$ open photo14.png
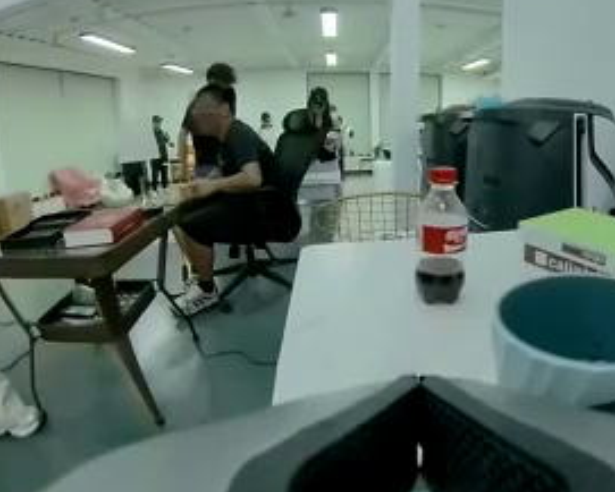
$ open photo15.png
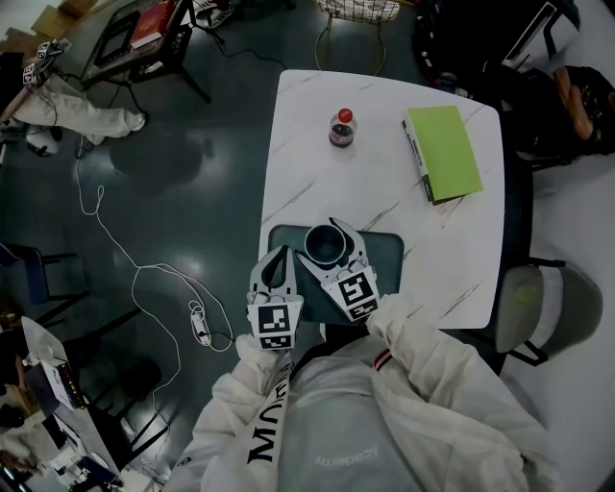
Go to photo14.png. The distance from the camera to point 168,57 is 4.99 m.
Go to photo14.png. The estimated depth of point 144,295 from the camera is 1.42 m.
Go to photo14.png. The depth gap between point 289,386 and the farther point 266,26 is 3.85 m.
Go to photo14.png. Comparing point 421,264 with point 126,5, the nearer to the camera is point 421,264.
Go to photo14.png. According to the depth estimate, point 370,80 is 4.57 m from the camera.
